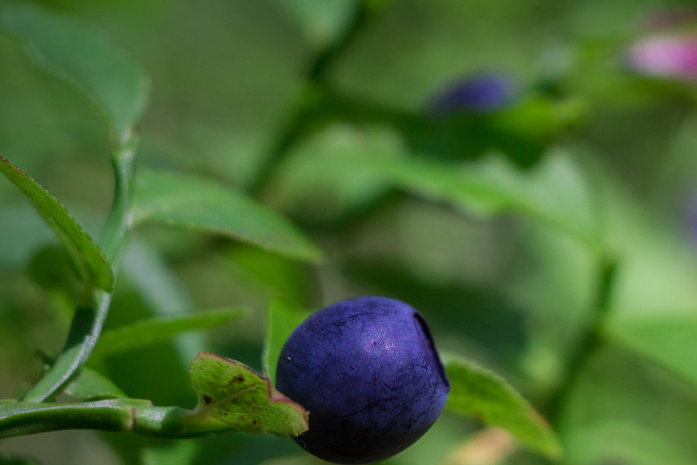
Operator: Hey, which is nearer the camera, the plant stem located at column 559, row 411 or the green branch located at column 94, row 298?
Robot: The green branch.
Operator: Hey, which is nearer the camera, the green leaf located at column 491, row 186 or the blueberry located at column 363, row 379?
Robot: The blueberry.
